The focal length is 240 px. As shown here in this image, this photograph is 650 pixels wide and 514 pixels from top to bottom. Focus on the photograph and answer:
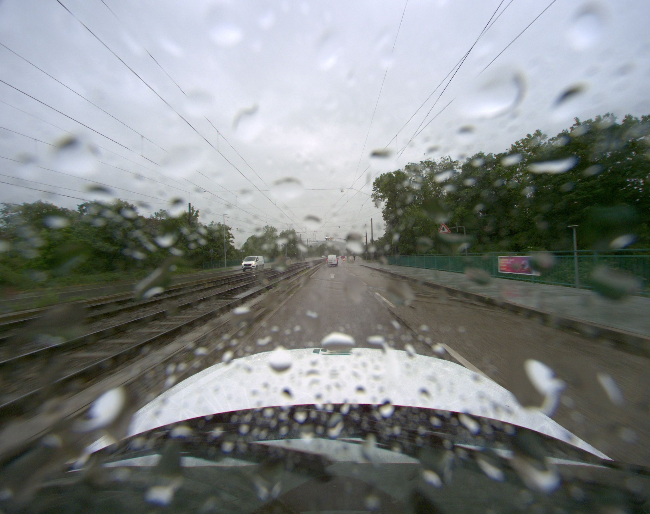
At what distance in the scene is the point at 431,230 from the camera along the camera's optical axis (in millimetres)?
27186

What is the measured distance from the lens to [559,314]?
5325 millimetres

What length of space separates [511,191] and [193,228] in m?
49.7

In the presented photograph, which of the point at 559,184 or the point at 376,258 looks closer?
the point at 559,184

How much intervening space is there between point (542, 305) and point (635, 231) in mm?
24850

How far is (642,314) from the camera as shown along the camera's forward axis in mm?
4998

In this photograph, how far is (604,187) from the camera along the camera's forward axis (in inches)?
868

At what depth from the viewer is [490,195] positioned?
1499 inches

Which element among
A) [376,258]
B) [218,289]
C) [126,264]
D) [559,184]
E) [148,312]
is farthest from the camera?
[376,258]

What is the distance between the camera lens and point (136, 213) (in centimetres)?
2026

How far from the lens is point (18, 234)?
133 ft

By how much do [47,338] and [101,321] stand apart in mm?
1373

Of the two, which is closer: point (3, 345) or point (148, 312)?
point (3, 345)

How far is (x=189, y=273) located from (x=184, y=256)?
11142 mm

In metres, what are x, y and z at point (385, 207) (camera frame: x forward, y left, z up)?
(46.51, -10.63, 9.13)

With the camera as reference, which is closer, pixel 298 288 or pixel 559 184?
pixel 298 288

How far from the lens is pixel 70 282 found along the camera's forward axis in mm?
15411

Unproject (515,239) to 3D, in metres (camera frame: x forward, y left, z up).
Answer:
(31.83, -24.39, 2.13)

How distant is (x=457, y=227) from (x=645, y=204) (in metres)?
16.9

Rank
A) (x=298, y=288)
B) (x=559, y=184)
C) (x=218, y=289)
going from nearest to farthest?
(x=298, y=288)
(x=218, y=289)
(x=559, y=184)

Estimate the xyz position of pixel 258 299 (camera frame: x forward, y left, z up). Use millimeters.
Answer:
(8080, 2369, -1449)

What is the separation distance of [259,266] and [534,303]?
32.8m

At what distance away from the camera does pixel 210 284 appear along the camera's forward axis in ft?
48.3
